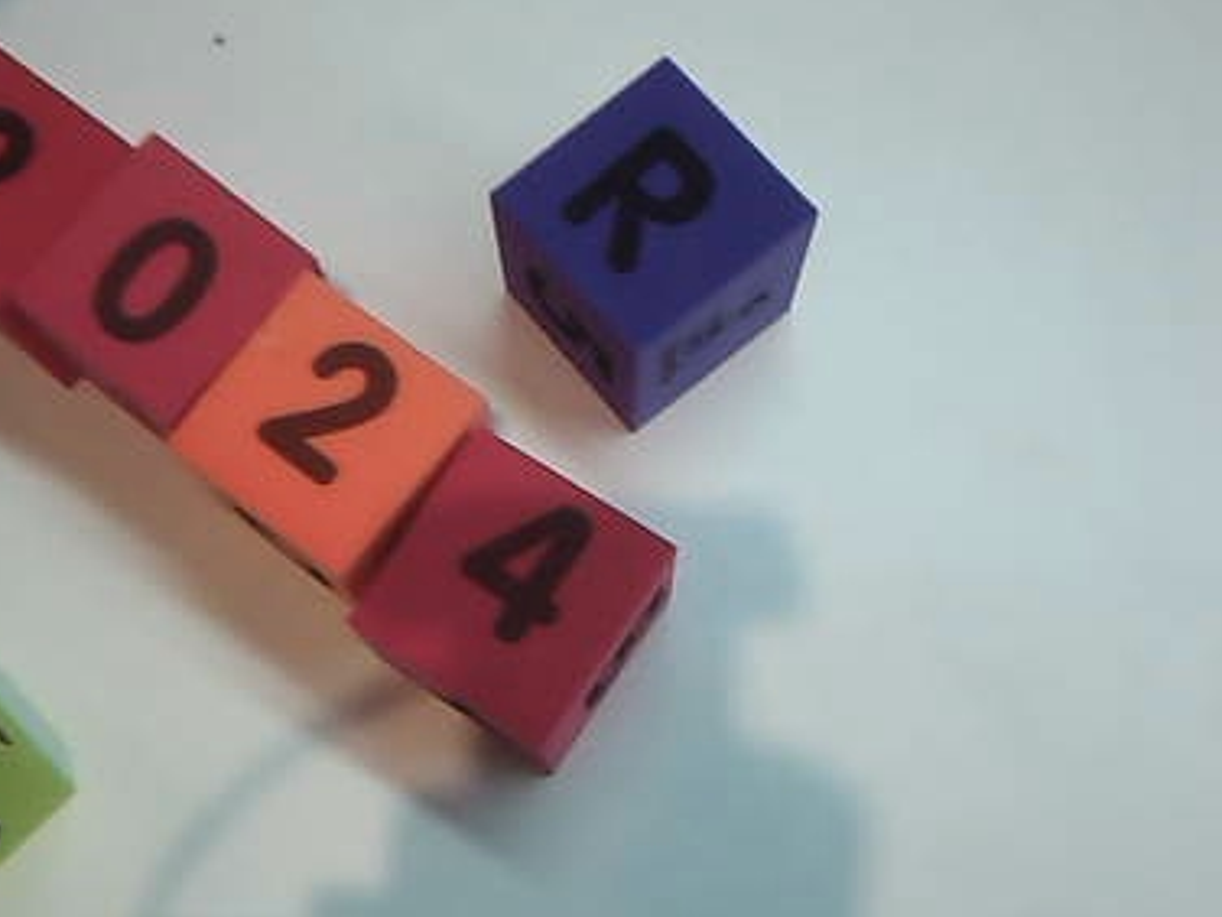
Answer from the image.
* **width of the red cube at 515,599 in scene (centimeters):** 5
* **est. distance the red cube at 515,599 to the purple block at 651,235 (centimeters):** 8
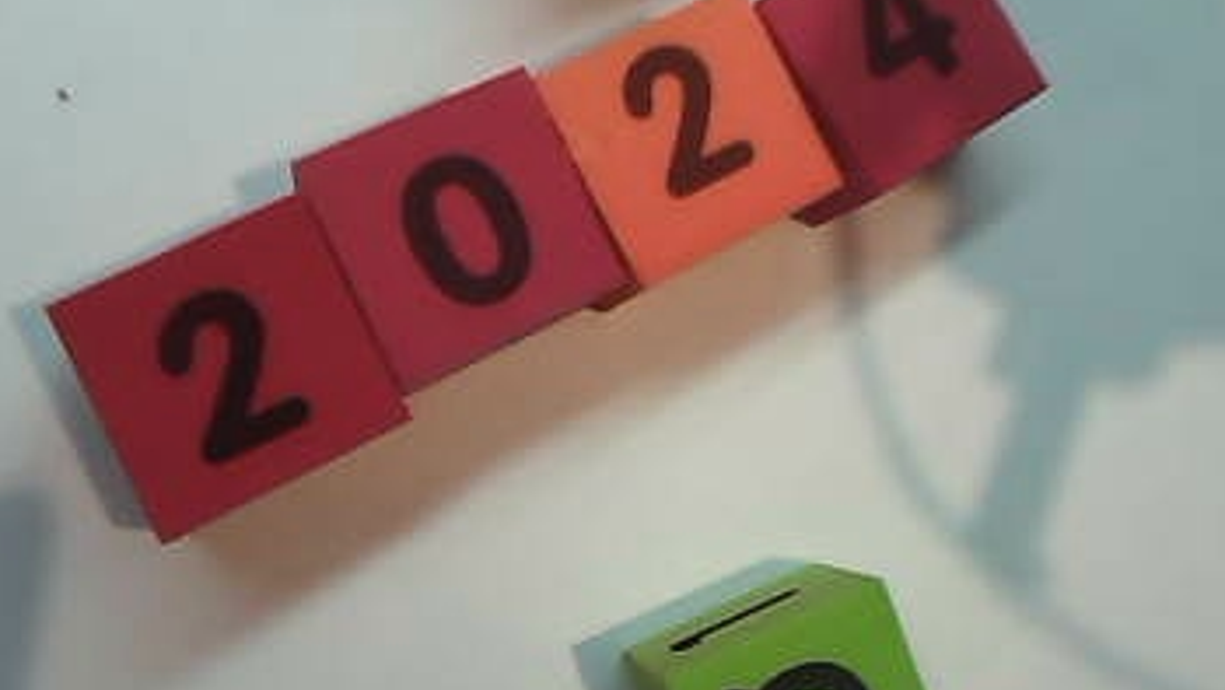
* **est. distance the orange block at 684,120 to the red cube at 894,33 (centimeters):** 5
